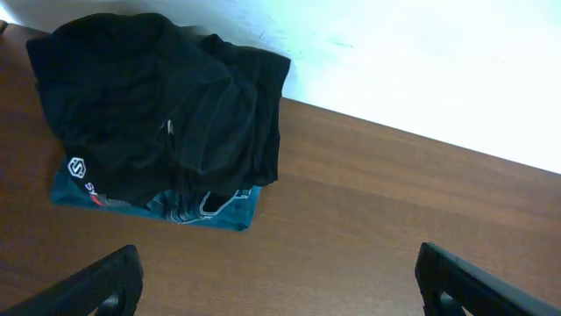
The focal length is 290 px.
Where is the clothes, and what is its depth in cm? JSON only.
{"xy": [149, 89], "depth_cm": 28.6}
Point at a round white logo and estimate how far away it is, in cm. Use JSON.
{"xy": [77, 167], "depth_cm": 31.3}
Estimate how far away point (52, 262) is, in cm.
38.6
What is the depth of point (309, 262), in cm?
46.5
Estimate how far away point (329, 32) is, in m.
0.38
